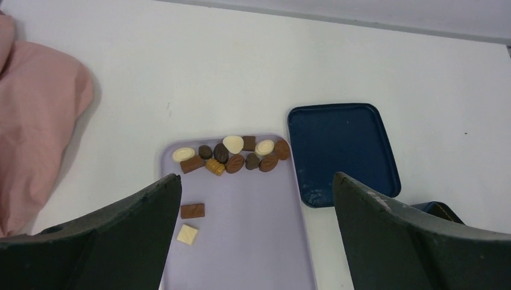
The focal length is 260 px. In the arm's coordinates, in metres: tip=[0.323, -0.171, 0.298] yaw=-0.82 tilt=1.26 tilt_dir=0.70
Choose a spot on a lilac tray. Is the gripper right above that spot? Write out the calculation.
Lilac tray: at (253, 241)
Where the gripper would land: (231, 223)
Gap right in the picture ≈ 0.036 m
Gap up in the picture ≈ -0.028 m
Picture right, in the arm's axes = (cos(yaw), sin(yaw)) = (cos(-0.82), sin(-0.82)) = (0.682, -0.731)
Picture up, in the arm's axes = (-sin(yaw), cos(yaw)) = (0.731, 0.682)
Move = gap right * picture right + gap up * picture up = 0.036 * (0.682, -0.731) + (-0.028) * (0.731, 0.682) = (0.004, -0.045) m
Goal = tip + move = (0.323, -0.171) + (0.004, -0.045) = (0.327, -0.216) m
Distance to move = sqrt(0.004^2 + (-0.045)^2) = 0.045 m
Lined up (within 0.02 m)? 0.045 >= 0.02, so no
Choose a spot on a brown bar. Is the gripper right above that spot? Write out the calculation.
Brown bar: at (193, 210)
Where the gripper would land: (231, 223)
Gap right in the picture ≈ -0.059 m
Gap up in the picture ≈ 0.018 m
Picture right, in the arm's axes = (cos(yaw), sin(yaw)) = (cos(-0.82), sin(-0.82)) = (0.682, -0.731)
Picture up, in the arm's axes = (-sin(yaw), cos(yaw)) = (0.731, 0.682)
Move = gap right * picture right + gap up * picture up = -0.059 * (0.682, -0.731) + 0.018 * (0.731, 0.682) = (-0.027, 0.055) m
Goal = tip + move = (0.323, -0.171) + (-0.027, 0.055) = (0.296, -0.116) m
Distance to move = sqrt((-0.027)^2 + 0.055^2) = 0.061 m
Lined up (within 0.02 m)? 0.061 >= 0.02, so no
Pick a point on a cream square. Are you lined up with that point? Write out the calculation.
Cream square: at (188, 233)
Where the gripper would land: (231, 223)
Gap right in the picture ≈ -0.064 m
Gap up in the picture ≈ -0.016 m
Picture right, in the arm's axes = (cos(yaw), sin(yaw)) = (cos(-0.82), sin(-0.82)) = (0.682, -0.731)
Picture up, in the arm's axes = (-sin(yaw), cos(yaw)) = (0.731, 0.682)
Move = gap right * picture right + gap up * picture up = -0.064 * (0.682, -0.731) + (-0.016) * (0.731, 0.682) = (-0.055, 0.036) m
Goal = tip + move = (0.323, -0.171) + (-0.055, 0.036) = (0.268, -0.135) m
Distance to move = sqrt((-0.055)^2 + 0.036^2) = 0.066 m
Lined up (within 0.02 m)? 0.066 >= 0.02, so no
